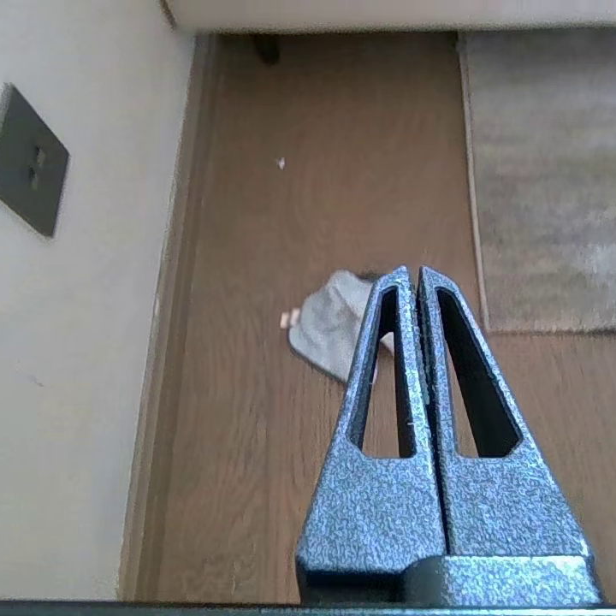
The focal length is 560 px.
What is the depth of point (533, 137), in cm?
83.8
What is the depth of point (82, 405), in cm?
51.3
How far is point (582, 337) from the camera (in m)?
0.737
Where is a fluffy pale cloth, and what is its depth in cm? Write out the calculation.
Position in the image: (325, 330)
Edge pixels: (315, 366), (340, 270)
Size in pixels = √((340 - 315)² + (366 - 270)²) = 99 px
Real size ≈ 12.8 cm
Distance = focal length × real size / size in pixels = 560 × 12.8 / 99 = 72.4 cm
